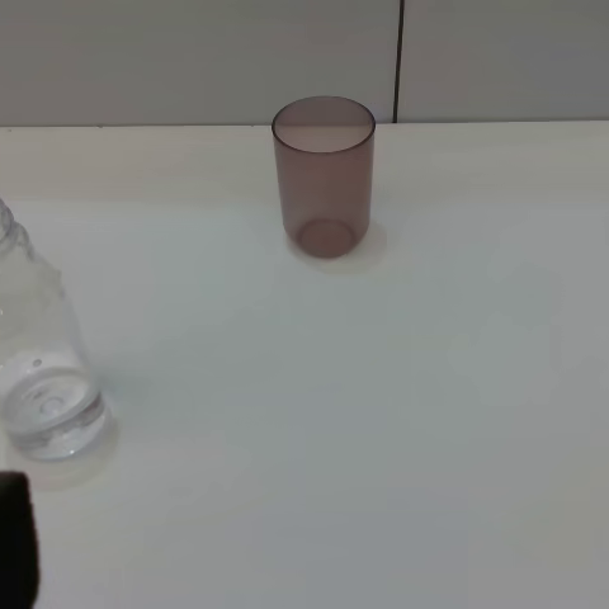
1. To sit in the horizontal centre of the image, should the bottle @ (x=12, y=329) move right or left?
right
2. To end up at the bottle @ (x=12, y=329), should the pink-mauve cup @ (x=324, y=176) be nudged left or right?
left
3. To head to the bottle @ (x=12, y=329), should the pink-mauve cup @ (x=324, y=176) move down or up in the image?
down
